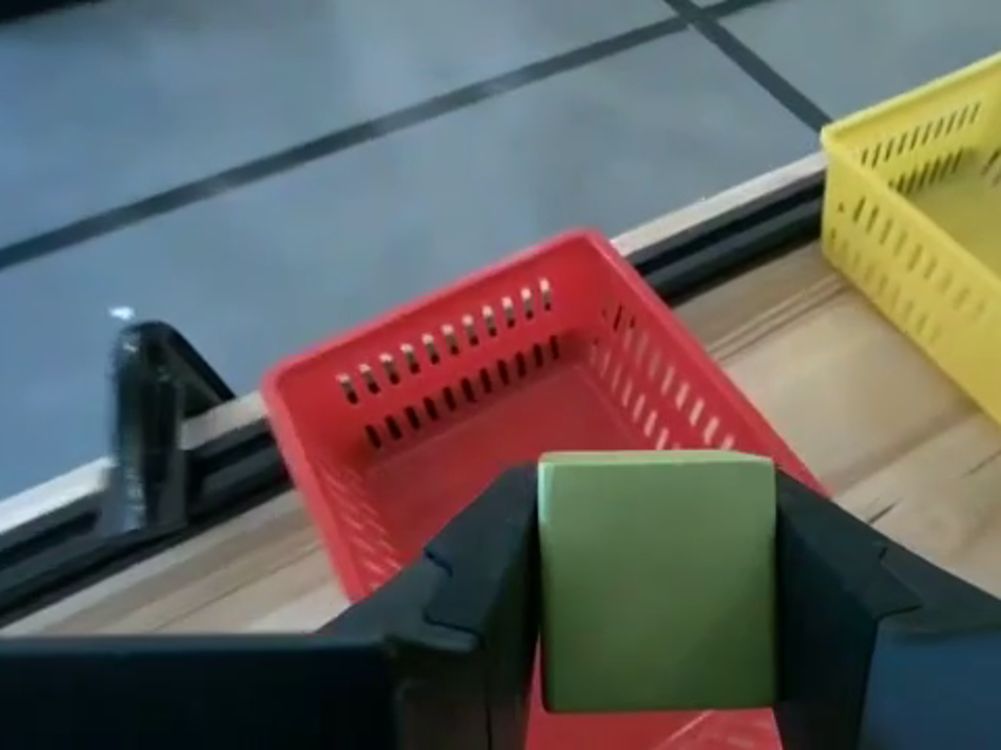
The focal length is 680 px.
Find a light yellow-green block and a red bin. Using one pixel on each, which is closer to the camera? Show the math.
Light yellow-green block: at (655, 584), depth ≈ 8.3 cm
Red bin: at (491, 386), depth ≈ 24.0 cm
Compare the depths: 8.3 < 24.0
Closer: light yellow-green block
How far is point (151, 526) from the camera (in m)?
0.196
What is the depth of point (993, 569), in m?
0.215
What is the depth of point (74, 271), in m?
1.417
